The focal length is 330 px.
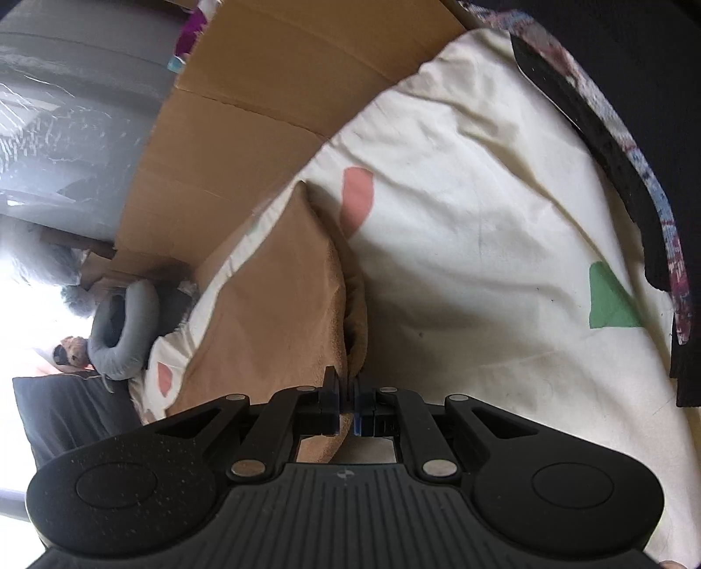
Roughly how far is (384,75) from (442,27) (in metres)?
0.084

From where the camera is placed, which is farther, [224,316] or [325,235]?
[224,316]

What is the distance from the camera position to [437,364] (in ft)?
0.717

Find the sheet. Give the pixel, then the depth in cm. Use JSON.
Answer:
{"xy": [482, 245], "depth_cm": 20.8}

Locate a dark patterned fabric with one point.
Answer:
(622, 158)

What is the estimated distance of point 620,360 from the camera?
0.123m

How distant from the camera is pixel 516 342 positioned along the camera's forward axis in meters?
0.180

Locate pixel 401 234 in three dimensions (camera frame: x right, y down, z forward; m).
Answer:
(0.043, -0.053, 0.263)

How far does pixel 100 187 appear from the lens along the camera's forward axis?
1.459 ft

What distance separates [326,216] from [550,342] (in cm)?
25.3

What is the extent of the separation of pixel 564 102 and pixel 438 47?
0.165 meters

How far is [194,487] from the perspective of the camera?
4.5 centimetres

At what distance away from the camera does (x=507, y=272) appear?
0.628 feet

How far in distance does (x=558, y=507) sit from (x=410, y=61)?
1.166 feet

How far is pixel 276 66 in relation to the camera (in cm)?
25.4

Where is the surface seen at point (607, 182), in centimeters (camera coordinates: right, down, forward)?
(15.4, -7.0, 13.9)

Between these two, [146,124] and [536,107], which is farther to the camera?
[146,124]

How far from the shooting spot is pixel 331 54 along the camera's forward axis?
0.808ft

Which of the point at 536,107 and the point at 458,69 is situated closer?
the point at 536,107
